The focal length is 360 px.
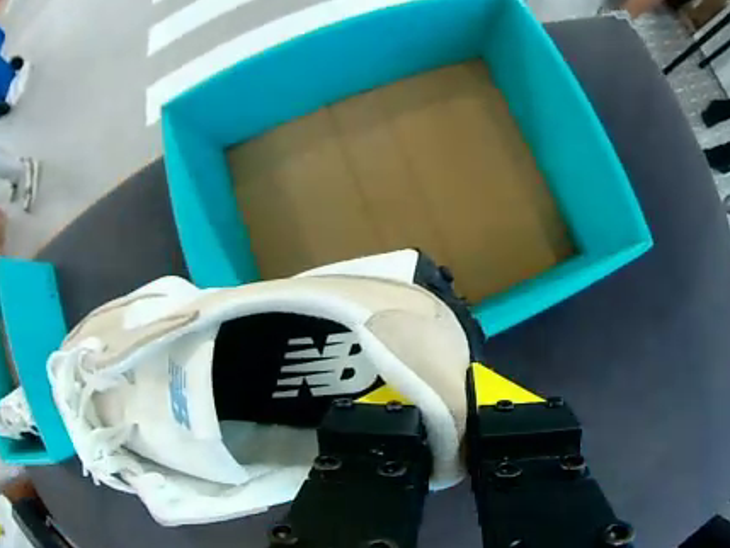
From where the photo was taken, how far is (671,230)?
35.7 cm

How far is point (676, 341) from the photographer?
353 mm

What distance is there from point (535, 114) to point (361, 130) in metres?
0.201

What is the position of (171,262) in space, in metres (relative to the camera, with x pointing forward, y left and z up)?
(0.425, 0.259, 0.007)

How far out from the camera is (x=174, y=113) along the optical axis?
294 millimetres

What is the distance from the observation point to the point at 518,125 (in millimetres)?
376

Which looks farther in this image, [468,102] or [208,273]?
[468,102]

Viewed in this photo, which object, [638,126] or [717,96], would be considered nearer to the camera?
[638,126]

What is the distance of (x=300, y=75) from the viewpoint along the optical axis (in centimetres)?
32.3

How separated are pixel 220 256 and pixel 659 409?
580 mm

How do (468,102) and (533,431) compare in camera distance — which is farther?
(468,102)

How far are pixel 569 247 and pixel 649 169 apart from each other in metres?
0.186

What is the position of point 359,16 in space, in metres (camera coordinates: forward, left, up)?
(0.266, 0.018, 0.230)

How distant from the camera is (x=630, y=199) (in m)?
0.239

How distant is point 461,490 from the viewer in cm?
38.4

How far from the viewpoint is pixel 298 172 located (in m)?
0.403

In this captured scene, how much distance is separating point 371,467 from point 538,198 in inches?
15.13
